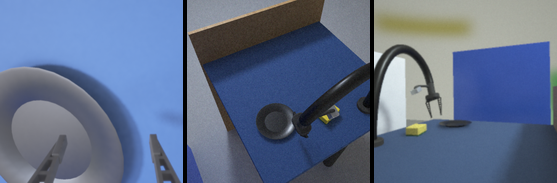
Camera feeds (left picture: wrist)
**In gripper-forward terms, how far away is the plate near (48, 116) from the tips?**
Around 7.0 cm.

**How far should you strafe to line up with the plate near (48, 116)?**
7.0 cm to the left.

